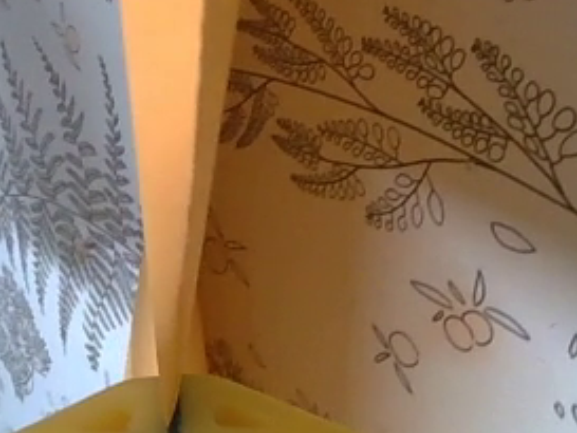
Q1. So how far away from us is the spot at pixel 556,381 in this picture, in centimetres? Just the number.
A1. 11.3

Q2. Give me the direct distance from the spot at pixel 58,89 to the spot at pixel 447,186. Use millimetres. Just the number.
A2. 137

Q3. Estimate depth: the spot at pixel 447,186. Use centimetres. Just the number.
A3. 11.9

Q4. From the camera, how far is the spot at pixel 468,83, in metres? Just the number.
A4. 0.111

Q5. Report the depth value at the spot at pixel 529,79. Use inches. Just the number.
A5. 4.1

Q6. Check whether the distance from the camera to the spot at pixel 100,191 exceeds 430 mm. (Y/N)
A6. N

